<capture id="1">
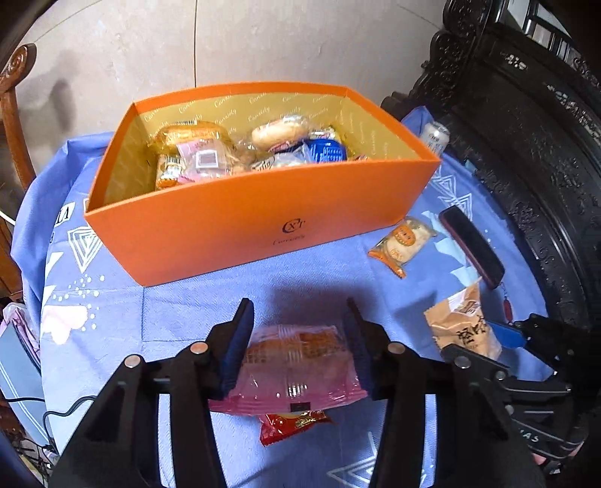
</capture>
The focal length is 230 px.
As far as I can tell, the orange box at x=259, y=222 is 185mm from the camera.
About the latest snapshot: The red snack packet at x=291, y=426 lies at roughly 137mm from the camera.
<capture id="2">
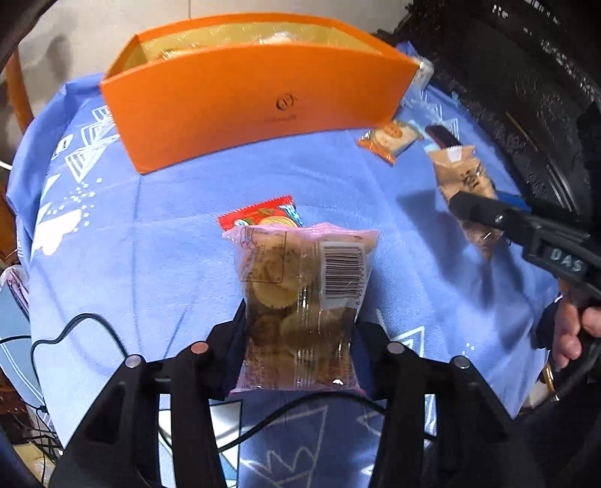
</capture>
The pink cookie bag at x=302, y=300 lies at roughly 97mm from the camera.
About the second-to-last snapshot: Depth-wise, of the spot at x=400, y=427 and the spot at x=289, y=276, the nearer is the spot at x=400, y=427.
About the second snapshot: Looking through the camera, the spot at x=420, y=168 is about 266mm away.
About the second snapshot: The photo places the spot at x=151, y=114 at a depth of 140mm.
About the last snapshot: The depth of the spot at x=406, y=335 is 174mm.
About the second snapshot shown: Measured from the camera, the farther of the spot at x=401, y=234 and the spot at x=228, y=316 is the spot at x=401, y=234.
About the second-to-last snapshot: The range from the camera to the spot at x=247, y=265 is 236mm.
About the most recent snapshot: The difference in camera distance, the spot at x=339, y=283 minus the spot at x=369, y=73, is -89mm.
